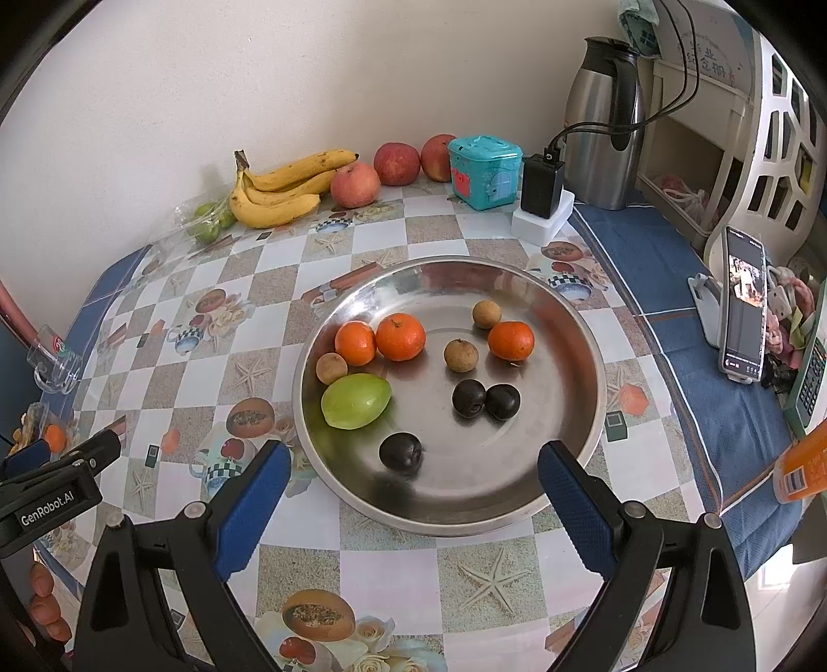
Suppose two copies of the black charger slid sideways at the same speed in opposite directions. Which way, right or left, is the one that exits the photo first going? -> Right
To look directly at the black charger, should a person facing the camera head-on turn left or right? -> Left
